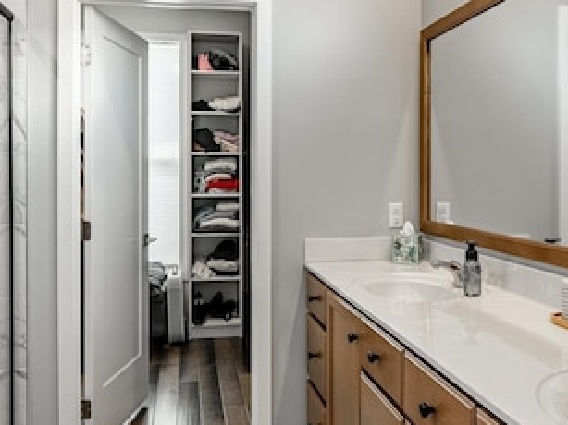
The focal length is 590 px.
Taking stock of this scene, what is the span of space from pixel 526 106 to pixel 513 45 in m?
0.23

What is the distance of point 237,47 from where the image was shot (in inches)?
176

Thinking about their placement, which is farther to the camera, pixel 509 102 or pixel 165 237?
pixel 165 237

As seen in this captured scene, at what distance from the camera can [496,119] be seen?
217 centimetres

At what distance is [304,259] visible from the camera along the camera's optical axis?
2703mm

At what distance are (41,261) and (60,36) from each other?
3.08 feet

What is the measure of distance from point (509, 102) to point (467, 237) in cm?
57

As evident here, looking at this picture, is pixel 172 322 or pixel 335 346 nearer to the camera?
pixel 335 346

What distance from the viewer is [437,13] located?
8.38 feet

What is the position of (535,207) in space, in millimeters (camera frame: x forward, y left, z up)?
(1939, -837, 17)

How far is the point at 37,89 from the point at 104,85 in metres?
0.35

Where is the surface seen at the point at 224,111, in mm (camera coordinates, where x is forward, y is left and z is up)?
(4368, 434, 752)

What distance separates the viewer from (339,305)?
2.12 metres

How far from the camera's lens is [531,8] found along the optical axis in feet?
6.19

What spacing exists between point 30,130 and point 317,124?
122 cm

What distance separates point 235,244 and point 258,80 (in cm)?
220

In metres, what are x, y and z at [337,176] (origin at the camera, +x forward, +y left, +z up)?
(2.70, -0.25, 0.17)

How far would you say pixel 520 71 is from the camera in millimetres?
1999

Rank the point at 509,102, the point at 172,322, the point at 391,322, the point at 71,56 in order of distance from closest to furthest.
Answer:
the point at 391,322 < the point at 509,102 < the point at 71,56 < the point at 172,322

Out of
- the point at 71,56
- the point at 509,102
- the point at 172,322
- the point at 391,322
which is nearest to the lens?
the point at 391,322

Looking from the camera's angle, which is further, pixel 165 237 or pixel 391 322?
pixel 165 237

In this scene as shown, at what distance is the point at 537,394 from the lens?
3.62 ft

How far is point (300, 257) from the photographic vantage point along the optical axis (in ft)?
8.85
